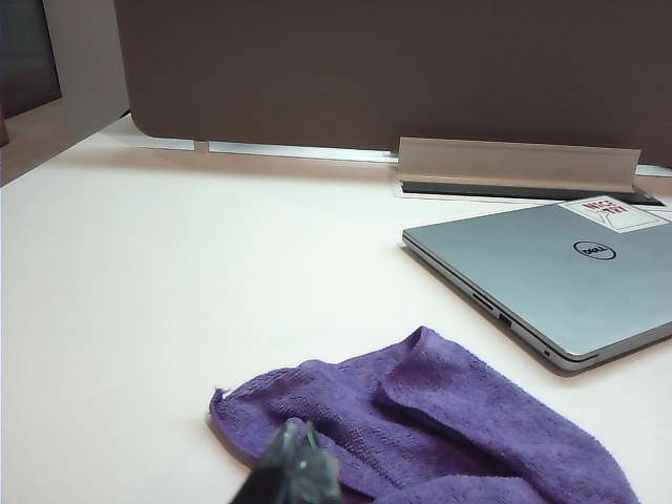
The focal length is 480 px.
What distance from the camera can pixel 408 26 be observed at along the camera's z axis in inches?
26.38

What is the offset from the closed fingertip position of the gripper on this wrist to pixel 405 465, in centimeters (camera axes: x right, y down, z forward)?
(4.3, 7.9, 16.8)

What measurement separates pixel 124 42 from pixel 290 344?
566mm

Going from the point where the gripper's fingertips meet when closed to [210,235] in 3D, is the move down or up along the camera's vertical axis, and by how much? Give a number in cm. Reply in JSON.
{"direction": "up", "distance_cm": 5.7}

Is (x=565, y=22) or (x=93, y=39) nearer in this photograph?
(x=565, y=22)

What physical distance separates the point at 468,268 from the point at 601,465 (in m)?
0.209

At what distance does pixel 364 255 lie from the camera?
0.500 metres

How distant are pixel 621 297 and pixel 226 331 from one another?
0.334 meters

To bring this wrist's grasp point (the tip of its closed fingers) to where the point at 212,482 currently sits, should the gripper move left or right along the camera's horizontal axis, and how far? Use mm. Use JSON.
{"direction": "left", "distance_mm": 62}

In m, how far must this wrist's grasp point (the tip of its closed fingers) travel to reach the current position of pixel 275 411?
0.212

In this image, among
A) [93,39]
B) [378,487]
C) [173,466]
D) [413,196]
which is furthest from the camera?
[93,39]

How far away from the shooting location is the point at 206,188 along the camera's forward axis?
0.642 metres

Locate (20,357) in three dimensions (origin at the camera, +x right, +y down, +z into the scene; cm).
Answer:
(-22.9, 7.4, 33.8)

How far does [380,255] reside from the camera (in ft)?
1.646

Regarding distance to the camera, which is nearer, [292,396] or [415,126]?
[292,396]

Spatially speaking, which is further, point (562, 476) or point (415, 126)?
point (415, 126)

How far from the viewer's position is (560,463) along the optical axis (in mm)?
262

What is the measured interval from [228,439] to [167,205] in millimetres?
379

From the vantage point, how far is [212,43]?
0.688m

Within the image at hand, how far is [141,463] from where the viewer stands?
26.8 cm

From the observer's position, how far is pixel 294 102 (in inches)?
28.76

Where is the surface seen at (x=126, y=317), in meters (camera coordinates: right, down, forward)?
(-0.175, 0.052, 0.384)

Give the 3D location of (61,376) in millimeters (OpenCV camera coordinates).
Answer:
(-192, 83, 324)

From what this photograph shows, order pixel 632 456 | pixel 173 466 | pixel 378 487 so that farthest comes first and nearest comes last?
pixel 632 456, pixel 173 466, pixel 378 487

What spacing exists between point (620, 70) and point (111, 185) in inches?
28.80

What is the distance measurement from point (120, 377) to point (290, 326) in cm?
12.6

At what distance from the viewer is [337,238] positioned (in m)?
0.529
